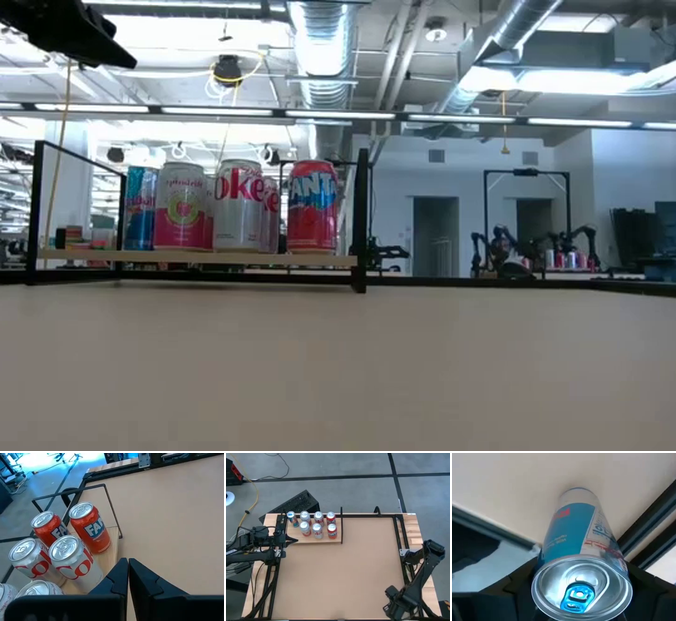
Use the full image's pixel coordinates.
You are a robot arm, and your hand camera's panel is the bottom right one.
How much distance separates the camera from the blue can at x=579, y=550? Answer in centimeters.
6.8 cm or so.
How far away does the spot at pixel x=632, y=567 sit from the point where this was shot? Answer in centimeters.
Around 8.7 cm.
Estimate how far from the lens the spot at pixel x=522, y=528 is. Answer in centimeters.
20.6 cm or so.
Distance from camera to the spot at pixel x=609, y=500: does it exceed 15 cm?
yes
